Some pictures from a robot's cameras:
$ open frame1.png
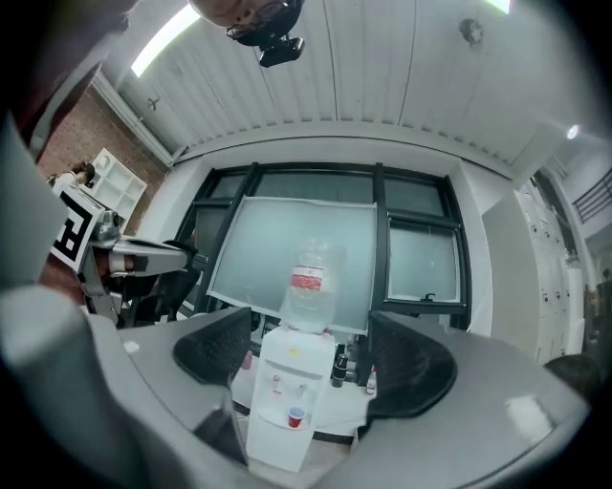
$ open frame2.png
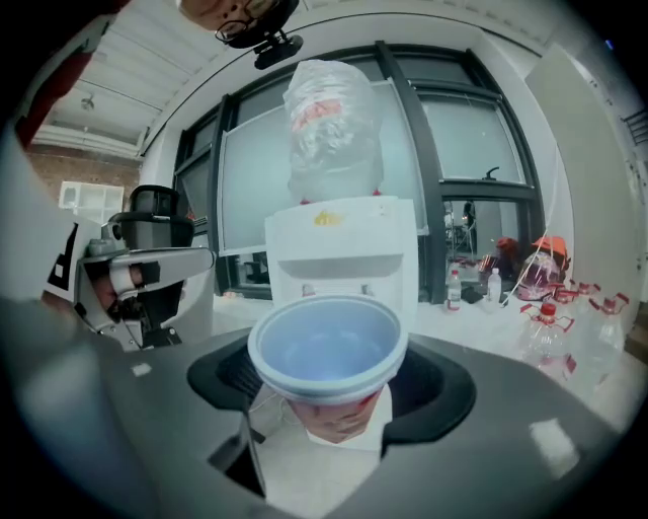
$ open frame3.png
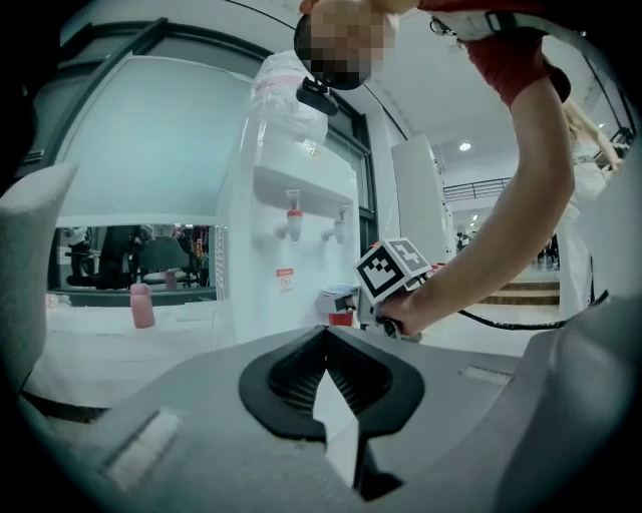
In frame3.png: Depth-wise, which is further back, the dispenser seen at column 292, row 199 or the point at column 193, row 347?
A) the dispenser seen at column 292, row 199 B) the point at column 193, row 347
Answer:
B)
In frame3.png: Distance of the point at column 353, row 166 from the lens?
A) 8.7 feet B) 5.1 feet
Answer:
B)
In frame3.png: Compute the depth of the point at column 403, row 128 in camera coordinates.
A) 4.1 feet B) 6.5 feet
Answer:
B)
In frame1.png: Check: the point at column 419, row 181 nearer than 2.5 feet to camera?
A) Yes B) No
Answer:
B)
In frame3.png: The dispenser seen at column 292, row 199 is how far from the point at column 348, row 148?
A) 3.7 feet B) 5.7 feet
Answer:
B)
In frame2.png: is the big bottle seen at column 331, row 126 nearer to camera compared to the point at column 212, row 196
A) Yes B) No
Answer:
A)
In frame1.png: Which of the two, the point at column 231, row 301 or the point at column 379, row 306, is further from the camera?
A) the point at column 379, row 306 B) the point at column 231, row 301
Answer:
B)
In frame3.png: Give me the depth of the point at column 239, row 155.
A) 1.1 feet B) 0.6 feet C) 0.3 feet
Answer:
B)
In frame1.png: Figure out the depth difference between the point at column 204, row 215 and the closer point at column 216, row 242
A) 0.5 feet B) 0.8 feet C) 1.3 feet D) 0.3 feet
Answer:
C)
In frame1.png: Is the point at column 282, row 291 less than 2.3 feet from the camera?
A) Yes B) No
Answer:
B)
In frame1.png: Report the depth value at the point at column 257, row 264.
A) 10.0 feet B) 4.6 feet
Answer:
B)
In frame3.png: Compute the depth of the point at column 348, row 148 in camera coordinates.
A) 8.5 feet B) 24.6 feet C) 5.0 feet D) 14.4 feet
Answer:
C)
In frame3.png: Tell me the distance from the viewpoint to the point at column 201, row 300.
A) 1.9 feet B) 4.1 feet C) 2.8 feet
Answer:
A)
